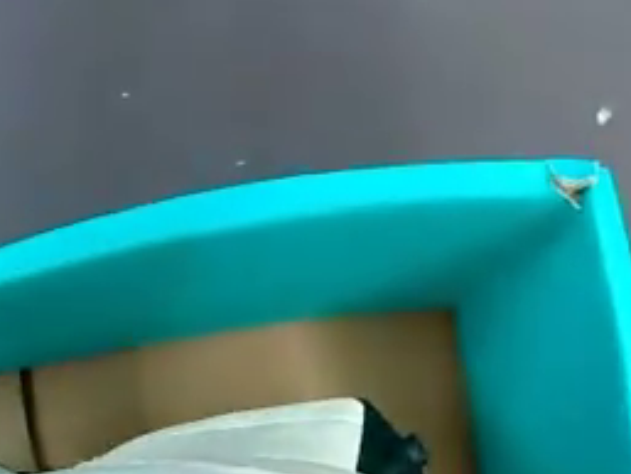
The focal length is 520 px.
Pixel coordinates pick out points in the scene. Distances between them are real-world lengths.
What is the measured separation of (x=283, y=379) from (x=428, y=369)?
63 millimetres

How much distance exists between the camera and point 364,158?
0.25 metres

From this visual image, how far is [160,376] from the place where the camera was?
22.1 cm

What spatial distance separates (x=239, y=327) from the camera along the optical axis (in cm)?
21.8

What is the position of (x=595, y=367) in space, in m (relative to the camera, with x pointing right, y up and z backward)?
(0.058, -0.026, -0.094)

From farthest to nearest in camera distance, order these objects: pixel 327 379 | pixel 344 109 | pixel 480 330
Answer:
pixel 344 109 → pixel 327 379 → pixel 480 330

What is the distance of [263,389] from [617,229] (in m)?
0.17

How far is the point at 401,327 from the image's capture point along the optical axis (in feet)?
0.72

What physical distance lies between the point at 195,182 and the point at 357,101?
8.6cm

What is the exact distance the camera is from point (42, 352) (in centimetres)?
19.7

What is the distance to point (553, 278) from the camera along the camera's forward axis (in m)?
0.11

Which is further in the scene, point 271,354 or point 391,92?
point 391,92

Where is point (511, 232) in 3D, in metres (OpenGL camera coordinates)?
(0.046, 0.002, -0.118)

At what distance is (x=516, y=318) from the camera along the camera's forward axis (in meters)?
0.14

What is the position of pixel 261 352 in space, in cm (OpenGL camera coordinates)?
(-2.4, -4.8, -22.1)

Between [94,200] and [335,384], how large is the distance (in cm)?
15.3

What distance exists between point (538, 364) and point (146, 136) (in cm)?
21.6

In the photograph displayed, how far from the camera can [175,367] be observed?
221 millimetres

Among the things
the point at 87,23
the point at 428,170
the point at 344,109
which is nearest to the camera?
the point at 428,170

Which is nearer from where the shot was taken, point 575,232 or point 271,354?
point 575,232

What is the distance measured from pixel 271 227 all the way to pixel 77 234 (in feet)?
0.13

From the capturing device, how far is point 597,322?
93mm
